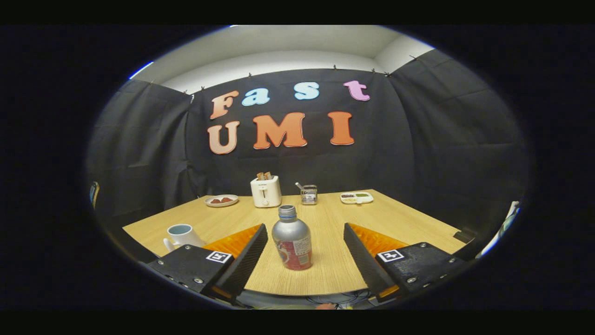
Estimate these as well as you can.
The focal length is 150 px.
- the surface at (213, 264) z-depth (millimeters): 58
- distance from camera to the surface at (314, 87) (millimeters): 888
- camera distance the surface at (308, 70) minus the surface at (257, 199) (millimeters): 155
